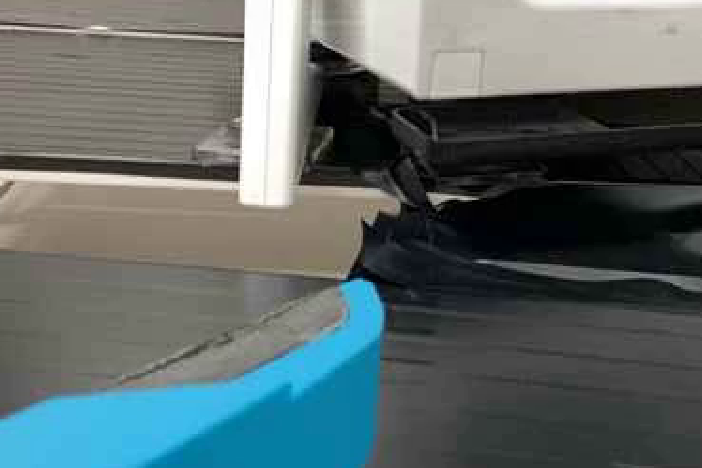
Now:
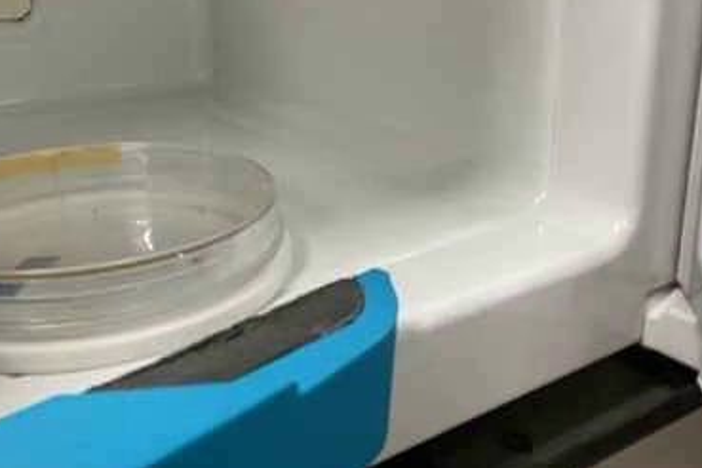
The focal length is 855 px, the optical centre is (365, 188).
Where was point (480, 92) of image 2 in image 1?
out of view
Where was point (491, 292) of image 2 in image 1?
out of view
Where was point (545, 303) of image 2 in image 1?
out of view
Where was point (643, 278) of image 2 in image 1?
out of view
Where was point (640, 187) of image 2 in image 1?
out of view
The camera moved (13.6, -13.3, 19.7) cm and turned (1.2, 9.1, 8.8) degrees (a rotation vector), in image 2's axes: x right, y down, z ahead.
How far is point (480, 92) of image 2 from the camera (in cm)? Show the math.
Match in image 1: out of view, so can't triangulate
Estimated depth: about 26.2 cm
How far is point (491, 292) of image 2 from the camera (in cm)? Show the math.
Match in image 1: out of view, so can't triangulate
Estimated depth: about 20.5 cm
